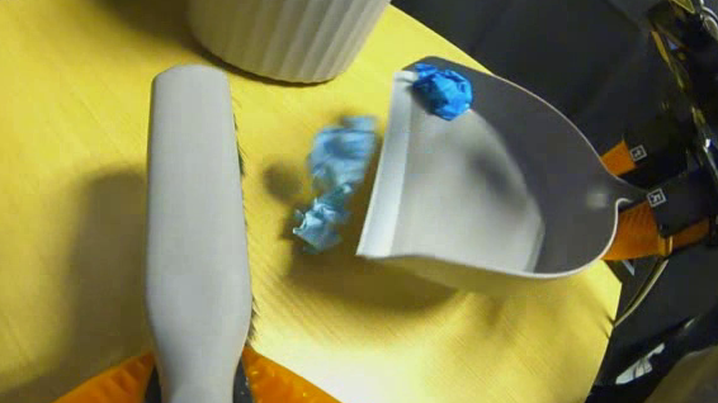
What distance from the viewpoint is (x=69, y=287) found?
5.68 inches

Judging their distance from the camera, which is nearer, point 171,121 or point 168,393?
point 168,393

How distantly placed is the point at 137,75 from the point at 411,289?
23.7cm

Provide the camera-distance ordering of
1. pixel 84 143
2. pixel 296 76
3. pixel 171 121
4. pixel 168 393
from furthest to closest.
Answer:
pixel 296 76 → pixel 84 143 → pixel 171 121 → pixel 168 393

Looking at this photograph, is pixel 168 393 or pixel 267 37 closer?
pixel 168 393

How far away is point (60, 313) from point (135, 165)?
10.1 cm

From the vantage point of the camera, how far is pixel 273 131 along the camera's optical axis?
0.828 feet

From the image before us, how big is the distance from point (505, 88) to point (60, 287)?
317mm

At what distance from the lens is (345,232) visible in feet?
0.754

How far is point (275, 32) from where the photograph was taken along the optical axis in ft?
0.803

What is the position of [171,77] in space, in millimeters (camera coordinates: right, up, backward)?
(-69, 54, -135)

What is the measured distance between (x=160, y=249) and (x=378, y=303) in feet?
0.443

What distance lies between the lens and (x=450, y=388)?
206 millimetres

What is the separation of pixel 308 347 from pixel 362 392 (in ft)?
0.127

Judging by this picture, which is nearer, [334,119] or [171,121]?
[171,121]

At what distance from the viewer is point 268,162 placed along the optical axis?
0.770ft

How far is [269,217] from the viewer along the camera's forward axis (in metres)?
0.213

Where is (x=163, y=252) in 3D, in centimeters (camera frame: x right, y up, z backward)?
(-5.6, -1.8, -10.8)

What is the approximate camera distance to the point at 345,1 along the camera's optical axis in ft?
0.763

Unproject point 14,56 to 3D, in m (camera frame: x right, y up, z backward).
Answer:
(-0.232, 0.119, -0.190)

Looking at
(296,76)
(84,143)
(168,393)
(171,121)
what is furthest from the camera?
(296,76)

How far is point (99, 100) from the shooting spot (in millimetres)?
206

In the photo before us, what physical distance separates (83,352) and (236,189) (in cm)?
10.8
